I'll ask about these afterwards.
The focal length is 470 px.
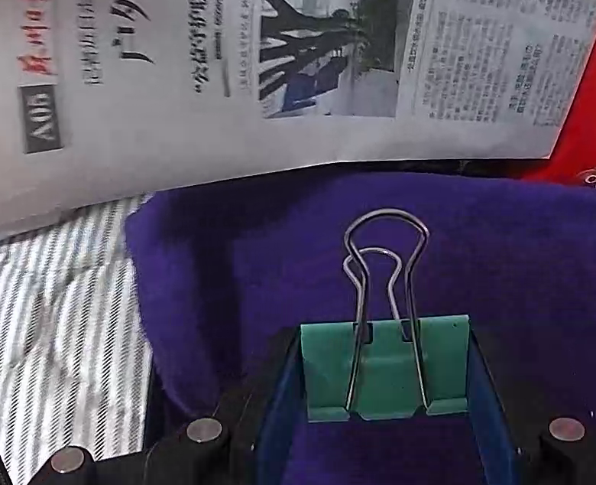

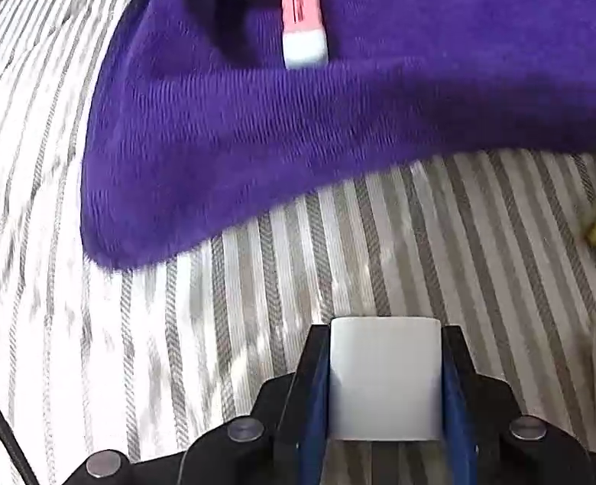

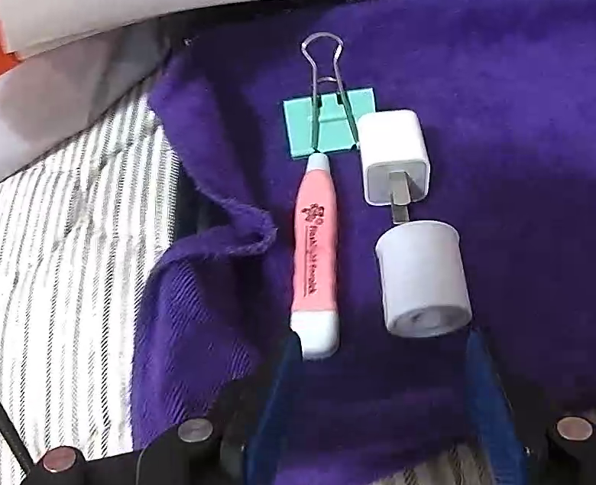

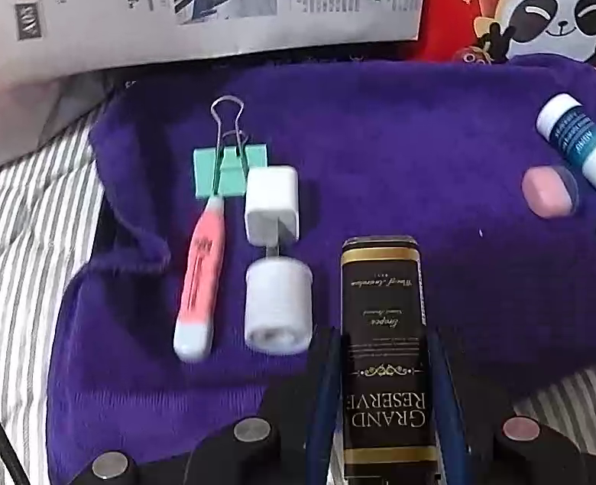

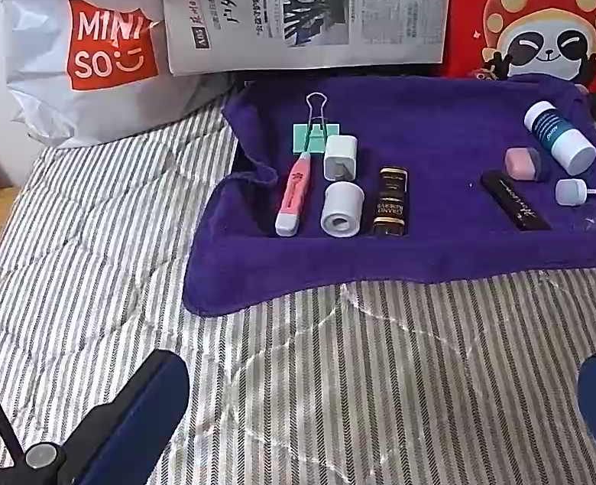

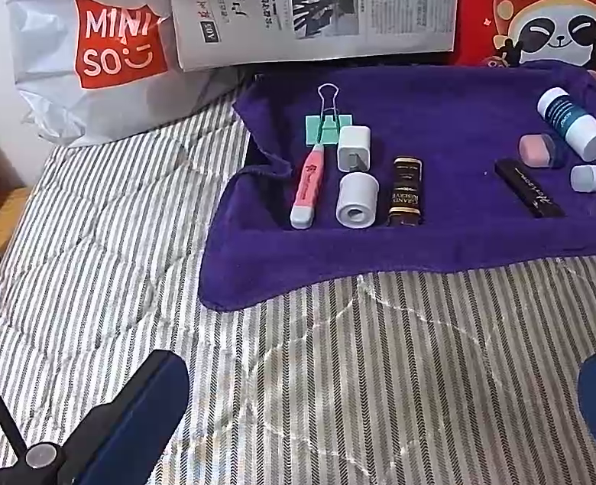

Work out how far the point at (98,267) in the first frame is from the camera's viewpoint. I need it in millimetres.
233 mm.
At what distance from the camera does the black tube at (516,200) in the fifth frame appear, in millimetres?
344 mm.
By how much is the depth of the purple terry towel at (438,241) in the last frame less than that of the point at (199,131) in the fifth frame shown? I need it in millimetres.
163 mm.
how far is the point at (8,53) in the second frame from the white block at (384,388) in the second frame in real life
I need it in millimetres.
257 mm.
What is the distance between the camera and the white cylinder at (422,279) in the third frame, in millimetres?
144 mm.
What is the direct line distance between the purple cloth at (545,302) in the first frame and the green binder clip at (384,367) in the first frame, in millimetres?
158 mm.
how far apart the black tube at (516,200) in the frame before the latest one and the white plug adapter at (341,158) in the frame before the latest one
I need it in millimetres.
145 mm.
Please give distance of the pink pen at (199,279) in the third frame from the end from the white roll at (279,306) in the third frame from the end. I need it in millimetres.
46 mm.
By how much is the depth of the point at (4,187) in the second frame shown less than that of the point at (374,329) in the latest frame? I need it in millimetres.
128 mm.
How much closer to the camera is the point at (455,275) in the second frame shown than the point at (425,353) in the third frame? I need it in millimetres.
23 mm.
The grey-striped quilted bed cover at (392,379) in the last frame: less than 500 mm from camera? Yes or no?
Yes.
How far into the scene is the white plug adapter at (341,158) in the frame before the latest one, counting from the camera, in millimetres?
371 mm.
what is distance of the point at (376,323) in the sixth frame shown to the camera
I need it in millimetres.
301 mm.
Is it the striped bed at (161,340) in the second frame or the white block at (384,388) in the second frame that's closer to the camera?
The white block.
